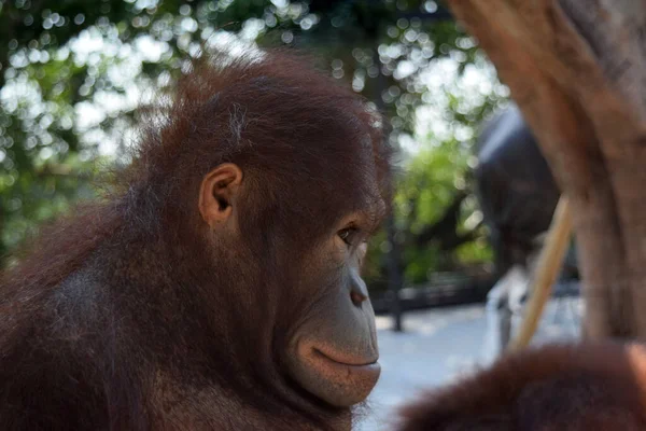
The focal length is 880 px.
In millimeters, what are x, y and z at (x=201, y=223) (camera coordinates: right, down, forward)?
(-229, 15, 1655)

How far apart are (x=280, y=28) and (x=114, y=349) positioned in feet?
9.20

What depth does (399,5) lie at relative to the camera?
6.16 metres

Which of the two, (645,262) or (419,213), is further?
(419,213)

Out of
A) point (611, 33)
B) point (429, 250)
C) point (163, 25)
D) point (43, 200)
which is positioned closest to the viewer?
point (611, 33)

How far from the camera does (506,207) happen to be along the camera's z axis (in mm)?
6418

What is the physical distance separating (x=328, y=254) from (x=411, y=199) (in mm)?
11509

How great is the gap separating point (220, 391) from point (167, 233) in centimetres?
31

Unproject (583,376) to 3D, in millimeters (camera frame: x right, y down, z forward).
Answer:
(669, 414, 2252)

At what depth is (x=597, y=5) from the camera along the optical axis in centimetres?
282

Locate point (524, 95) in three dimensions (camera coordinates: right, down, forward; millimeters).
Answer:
(720, -428, 3121)

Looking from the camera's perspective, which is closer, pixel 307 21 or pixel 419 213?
pixel 307 21

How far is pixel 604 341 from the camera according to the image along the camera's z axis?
8.54 ft

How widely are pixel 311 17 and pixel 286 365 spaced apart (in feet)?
11.6

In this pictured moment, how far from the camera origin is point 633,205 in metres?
3.13

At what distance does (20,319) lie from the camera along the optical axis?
5.13ft

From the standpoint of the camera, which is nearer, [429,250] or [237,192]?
[237,192]

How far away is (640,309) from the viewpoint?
3.20 m

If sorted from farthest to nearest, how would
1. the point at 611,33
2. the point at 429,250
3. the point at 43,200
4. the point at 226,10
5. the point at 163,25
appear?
the point at 429,250
the point at 43,200
the point at 163,25
the point at 226,10
the point at 611,33

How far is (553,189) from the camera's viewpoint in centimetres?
584

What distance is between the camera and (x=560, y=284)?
9016 mm

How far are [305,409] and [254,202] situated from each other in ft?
1.33

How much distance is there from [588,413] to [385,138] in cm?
82
